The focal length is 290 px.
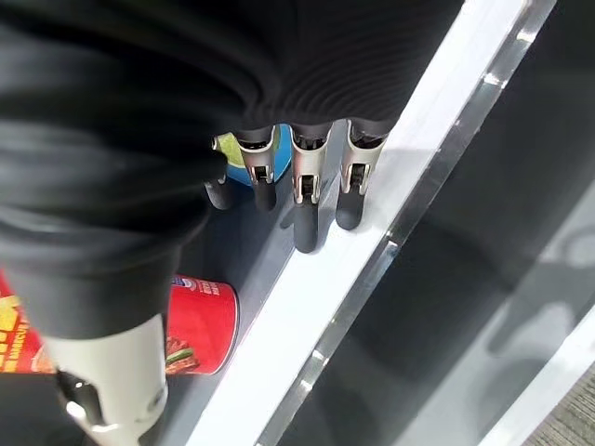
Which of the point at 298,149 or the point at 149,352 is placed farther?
the point at 298,149

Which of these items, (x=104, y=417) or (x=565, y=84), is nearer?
(x=104, y=417)

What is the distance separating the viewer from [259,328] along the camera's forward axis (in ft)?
0.554

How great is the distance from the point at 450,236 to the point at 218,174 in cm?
15.0

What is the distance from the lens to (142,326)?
0.065 metres

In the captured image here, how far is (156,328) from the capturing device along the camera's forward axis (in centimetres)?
6.8

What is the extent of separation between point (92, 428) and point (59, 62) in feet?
0.270

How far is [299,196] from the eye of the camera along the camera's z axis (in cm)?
14.0

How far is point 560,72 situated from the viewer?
0.140 metres

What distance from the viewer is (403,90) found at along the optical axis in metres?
0.074

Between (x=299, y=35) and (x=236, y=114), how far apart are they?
0.019 meters

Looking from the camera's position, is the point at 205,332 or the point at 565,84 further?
the point at 205,332

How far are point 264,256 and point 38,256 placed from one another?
0.208 metres

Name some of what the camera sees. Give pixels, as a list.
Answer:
- red can [200,325]

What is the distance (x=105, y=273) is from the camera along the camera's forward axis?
54 mm

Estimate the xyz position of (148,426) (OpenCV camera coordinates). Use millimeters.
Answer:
(-36, 51, 81)

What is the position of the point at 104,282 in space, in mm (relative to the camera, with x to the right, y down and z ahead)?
(-33, 8, 55)

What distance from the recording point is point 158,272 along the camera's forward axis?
62mm
